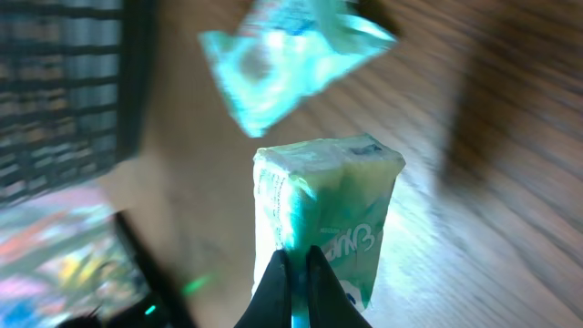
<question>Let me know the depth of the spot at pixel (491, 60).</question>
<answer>0.133 m.</answer>
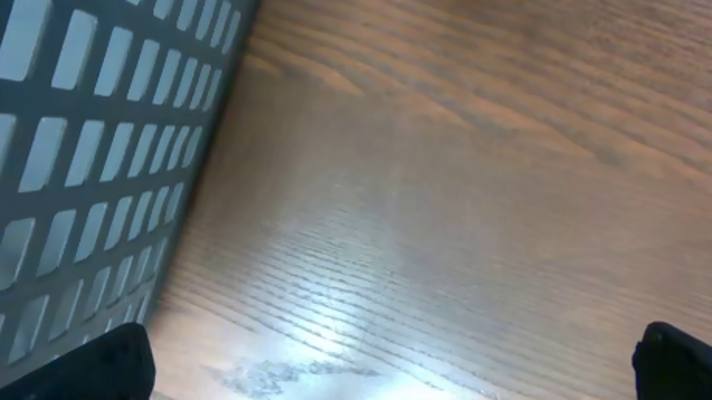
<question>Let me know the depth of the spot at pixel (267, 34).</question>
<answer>0.352 m.</answer>
